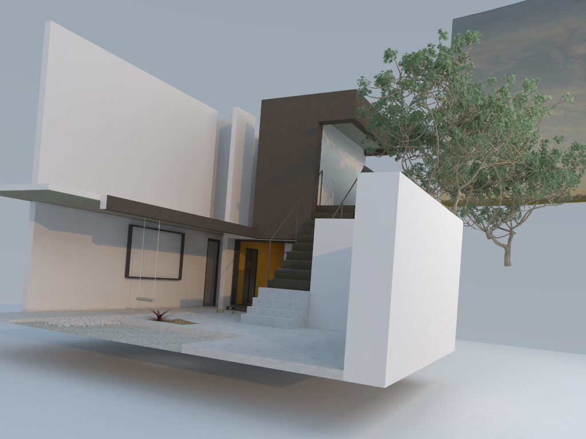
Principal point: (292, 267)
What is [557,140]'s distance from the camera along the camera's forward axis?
15742 millimetres

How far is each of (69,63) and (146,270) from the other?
16.3ft

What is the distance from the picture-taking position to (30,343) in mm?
10348

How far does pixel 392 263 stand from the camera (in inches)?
216

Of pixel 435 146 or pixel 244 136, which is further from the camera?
pixel 244 136

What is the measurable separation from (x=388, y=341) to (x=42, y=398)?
4.39 metres

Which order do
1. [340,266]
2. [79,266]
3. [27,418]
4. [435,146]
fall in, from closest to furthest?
1. [27,418]
2. [340,266]
3. [79,266]
4. [435,146]

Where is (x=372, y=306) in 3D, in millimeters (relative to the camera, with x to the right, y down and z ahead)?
(880, 429, 5571)

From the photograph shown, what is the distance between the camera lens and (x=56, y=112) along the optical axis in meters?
10.3

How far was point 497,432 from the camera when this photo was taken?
250 inches

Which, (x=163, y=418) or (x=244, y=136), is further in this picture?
(x=244, y=136)

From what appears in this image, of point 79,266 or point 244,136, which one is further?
point 244,136

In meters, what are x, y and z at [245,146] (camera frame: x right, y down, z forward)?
(-1.41, -3.57, 14.89)

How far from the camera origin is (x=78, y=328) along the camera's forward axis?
844cm

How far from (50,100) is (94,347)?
5.08m

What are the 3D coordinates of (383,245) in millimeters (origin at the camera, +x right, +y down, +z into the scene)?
(996, -238, 5547)

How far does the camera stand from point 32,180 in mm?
10046

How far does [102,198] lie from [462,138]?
7113 millimetres

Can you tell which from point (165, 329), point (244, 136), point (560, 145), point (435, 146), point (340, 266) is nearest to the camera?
point (165, 329)

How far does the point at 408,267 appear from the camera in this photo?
19.8 ft

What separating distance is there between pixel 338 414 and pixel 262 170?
8425 mm

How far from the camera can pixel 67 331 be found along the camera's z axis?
26.1ft

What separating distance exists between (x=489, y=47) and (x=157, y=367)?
21.2 m
